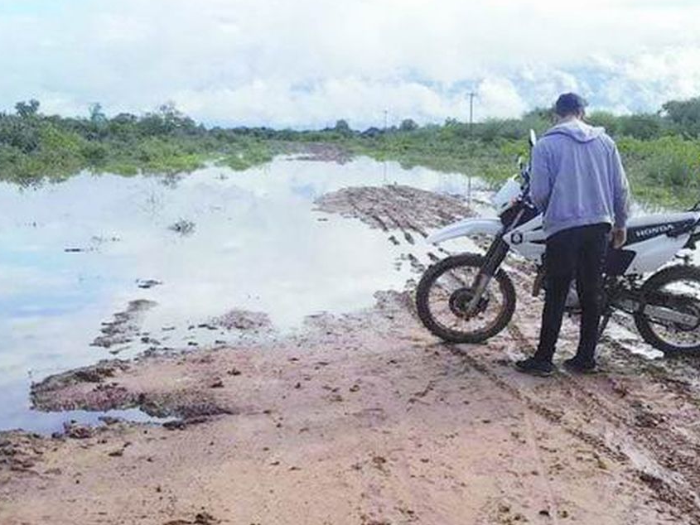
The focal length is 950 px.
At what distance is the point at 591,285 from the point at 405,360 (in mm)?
1504

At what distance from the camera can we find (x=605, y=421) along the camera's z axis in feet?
18.1

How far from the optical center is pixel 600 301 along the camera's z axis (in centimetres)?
658

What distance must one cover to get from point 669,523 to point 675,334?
10.5ft

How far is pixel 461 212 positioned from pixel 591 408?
13.3 metres

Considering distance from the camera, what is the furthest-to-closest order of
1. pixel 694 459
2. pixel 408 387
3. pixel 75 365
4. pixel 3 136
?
pixel 3 136 > pixel 75 365 > pixel 408 387 > pixel 694 459

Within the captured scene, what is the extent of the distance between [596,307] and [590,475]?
2.01m

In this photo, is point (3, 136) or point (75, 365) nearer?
point (75, 365)

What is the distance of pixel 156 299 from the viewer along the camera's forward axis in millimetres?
10323

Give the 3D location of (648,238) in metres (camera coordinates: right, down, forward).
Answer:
(2.17, -0.17, 6.89)

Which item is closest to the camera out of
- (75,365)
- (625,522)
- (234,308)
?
(625,522)

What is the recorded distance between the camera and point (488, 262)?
731cm

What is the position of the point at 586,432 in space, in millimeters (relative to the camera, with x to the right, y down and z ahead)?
(1340, 962, 5333)

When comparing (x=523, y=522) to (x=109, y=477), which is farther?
(x=109, y=477)

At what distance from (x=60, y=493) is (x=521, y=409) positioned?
8.91 feet

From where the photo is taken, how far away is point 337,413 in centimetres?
583

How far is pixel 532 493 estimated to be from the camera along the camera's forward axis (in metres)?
4.48

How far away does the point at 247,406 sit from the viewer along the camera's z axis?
6078 millimetres

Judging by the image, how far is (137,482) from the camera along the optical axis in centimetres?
483

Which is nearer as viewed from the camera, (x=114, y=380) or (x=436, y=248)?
(x=114, y=380)

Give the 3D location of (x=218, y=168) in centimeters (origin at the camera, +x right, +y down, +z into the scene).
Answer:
(-558, -399, 4042)

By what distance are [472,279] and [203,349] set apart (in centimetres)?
228

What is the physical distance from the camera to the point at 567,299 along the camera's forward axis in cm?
670
